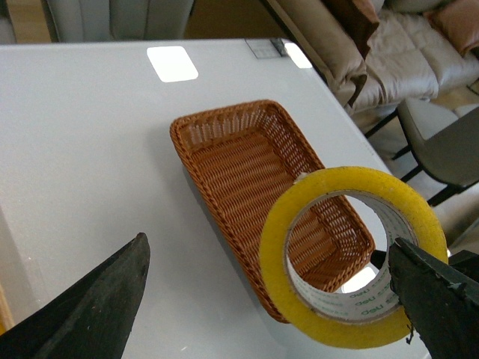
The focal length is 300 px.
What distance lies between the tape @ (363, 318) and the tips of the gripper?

2.2 in

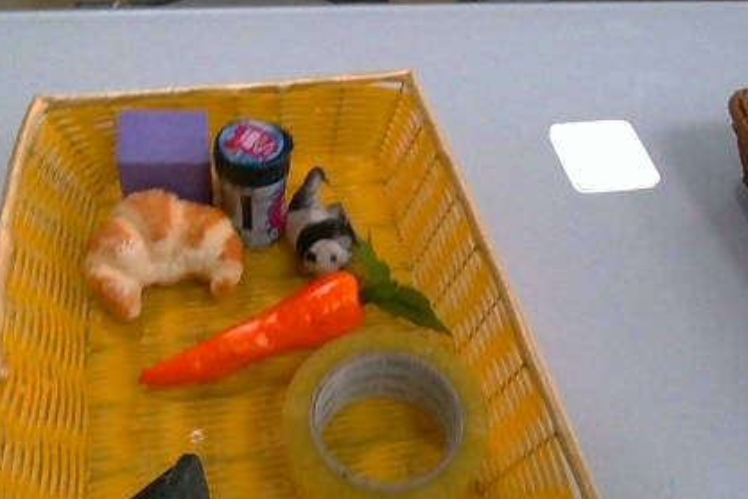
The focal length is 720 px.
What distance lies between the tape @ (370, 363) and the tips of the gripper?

12.3 in

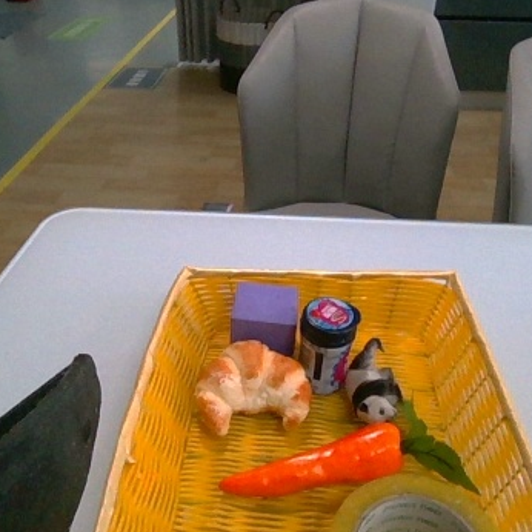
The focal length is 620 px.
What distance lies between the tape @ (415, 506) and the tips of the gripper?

14.1 in

